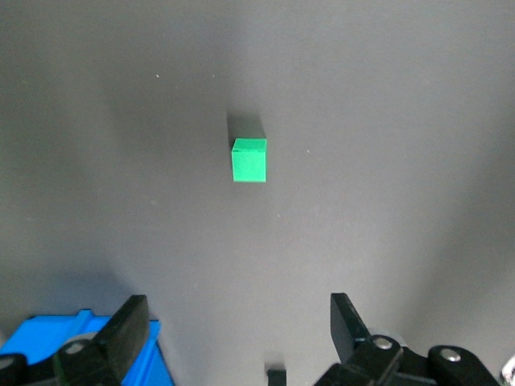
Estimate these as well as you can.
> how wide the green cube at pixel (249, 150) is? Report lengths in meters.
Approximately 0.035 m.
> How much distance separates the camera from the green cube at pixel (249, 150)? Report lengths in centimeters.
Approximately 32.1 cm.
